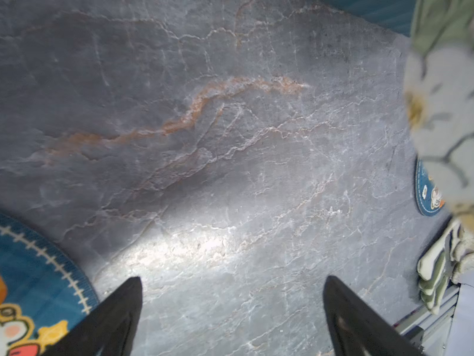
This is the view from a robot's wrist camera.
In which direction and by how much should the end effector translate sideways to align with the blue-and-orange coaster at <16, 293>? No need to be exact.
10 cm left

